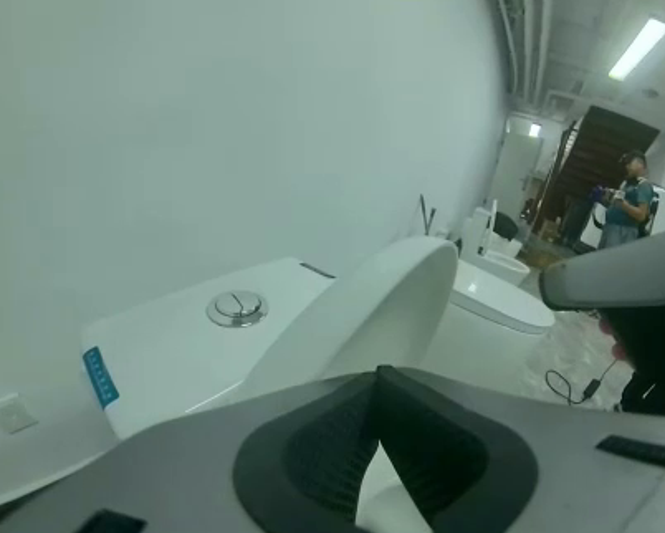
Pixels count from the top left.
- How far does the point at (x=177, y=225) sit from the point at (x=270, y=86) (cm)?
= 36.7
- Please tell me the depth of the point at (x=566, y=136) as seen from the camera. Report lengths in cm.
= 283.6
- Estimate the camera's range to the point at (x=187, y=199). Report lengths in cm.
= 48.3
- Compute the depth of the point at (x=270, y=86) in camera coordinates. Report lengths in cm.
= 49.7
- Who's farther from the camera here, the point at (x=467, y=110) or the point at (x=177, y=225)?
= point at (x=467, y=110)
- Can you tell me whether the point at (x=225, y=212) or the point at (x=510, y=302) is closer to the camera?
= point at (x=225, y=212)
